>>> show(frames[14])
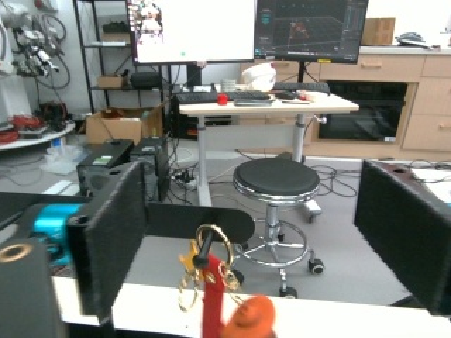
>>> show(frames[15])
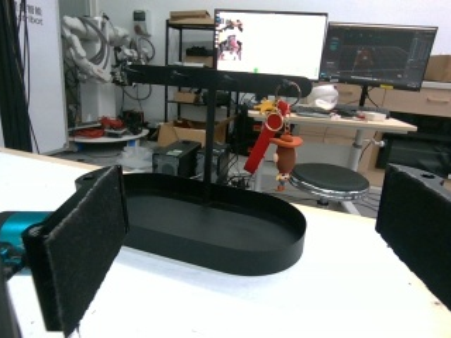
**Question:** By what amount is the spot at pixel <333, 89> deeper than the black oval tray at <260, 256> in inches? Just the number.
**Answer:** 56.2

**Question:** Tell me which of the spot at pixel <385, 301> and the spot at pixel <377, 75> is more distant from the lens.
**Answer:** spot at pixel <377, 75>

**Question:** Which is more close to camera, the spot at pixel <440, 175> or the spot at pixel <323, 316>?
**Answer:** spot at pixel <323, 316>

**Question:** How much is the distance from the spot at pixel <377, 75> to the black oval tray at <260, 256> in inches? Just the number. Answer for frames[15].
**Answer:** 66.7

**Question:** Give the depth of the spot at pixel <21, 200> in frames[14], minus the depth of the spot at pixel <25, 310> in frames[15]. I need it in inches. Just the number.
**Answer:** -1.7

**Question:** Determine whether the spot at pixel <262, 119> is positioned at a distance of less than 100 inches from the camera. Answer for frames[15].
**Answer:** yes

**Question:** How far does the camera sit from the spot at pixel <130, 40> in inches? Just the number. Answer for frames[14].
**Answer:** 57.0

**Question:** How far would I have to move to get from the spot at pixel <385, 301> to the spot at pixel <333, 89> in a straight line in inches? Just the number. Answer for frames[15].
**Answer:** 63.7

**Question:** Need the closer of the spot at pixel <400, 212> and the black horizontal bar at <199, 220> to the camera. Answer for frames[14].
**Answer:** spot at pixel <400, 212>

